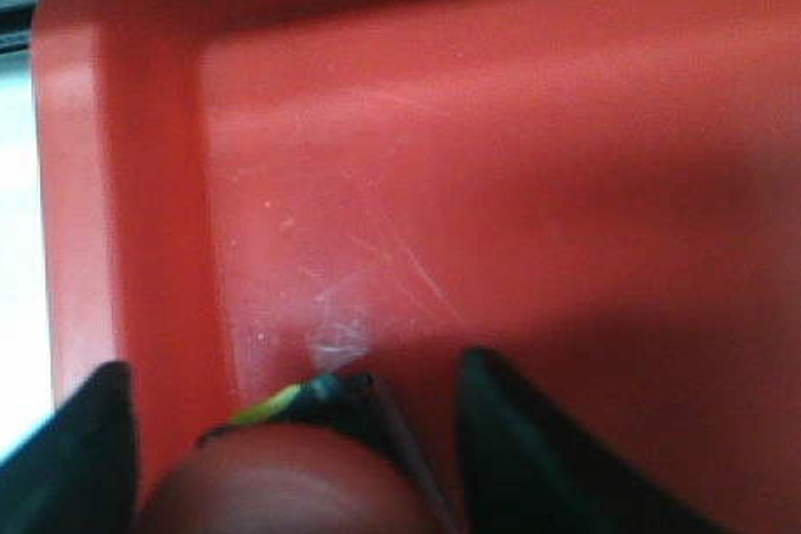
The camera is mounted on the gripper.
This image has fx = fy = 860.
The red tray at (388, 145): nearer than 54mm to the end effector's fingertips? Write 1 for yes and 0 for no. 0
